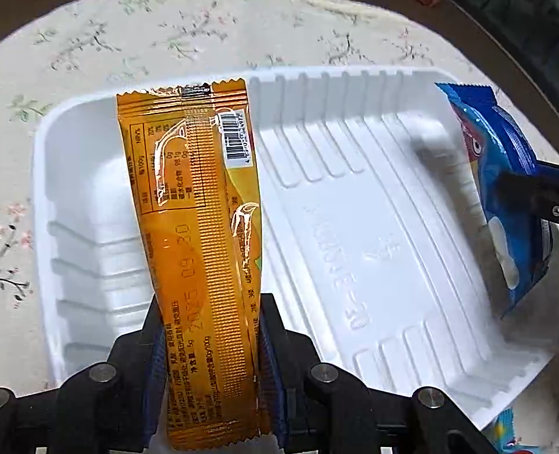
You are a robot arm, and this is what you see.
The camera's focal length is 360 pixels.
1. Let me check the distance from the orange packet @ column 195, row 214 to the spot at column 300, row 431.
About 0.062m apart.
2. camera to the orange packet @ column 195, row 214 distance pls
I'd say 0.097m.
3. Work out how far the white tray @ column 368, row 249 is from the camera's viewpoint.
The camera is 0.171m from the white tray @ column 368, row 249.
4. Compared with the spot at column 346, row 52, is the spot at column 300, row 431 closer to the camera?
Yes.
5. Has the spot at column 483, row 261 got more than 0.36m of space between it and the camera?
No.
